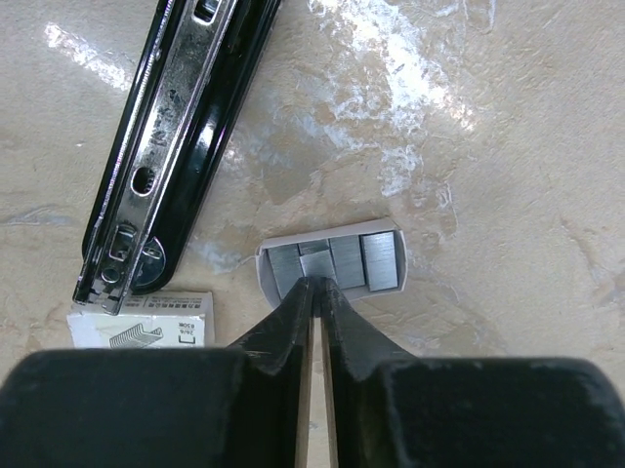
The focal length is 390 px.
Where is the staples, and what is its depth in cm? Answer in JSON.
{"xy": [344, 261], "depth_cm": 16.1}
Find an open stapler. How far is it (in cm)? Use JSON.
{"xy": [177, 146], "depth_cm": 11.6}
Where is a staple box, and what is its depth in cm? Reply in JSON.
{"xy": [142, 323], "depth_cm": 15.4}
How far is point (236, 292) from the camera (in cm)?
17.2
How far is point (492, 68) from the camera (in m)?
0.137
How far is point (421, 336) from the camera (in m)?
0.191
